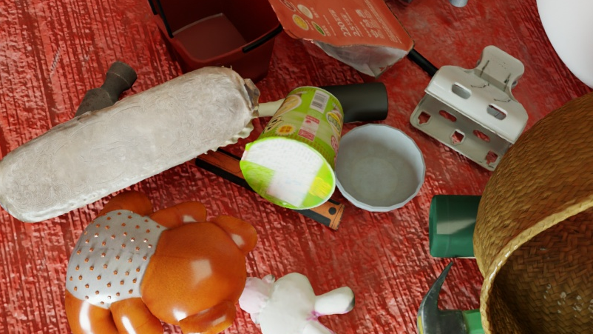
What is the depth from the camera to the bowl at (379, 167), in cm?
77.3
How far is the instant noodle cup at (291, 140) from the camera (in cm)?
71.9
